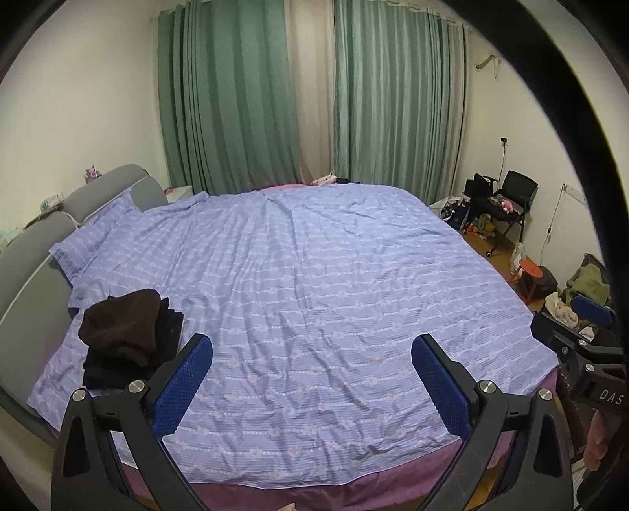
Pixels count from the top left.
Give the pixel coordinates of the lilac striped flower-print bed cover.
Answer:
(x=334, y=283)
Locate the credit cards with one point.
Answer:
I can't tell, because I don't see any credit cards.
